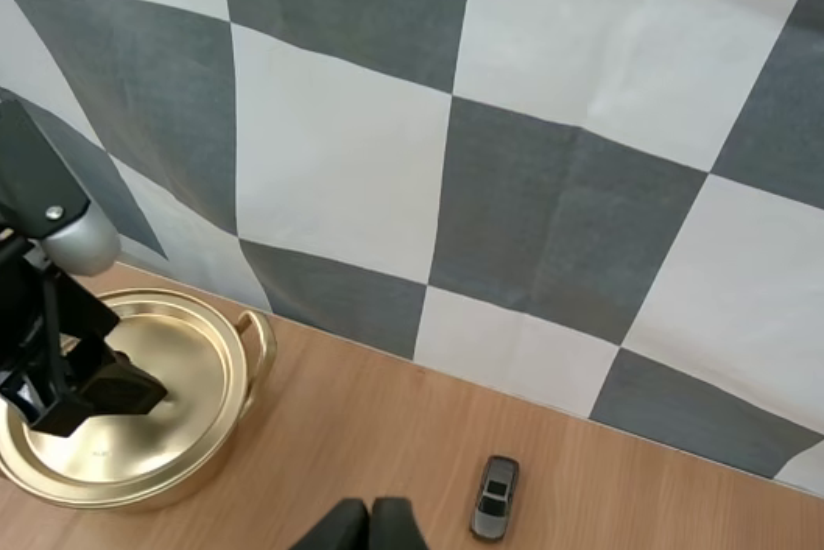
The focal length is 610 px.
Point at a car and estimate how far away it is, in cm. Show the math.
Position in the image: (492, 499)
Edges: (485, 539), (505, 457)
Span in the image = √((505 − 485)² + (539 − 457)²) = 84 px
Physical span ≈ 6.3 cm
Depth = focal length × physical span / span in the image = 610 × 6.3 / 84 = 45.8 cm
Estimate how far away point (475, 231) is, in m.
0.431
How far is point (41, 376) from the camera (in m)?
0.289
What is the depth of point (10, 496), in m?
0.441
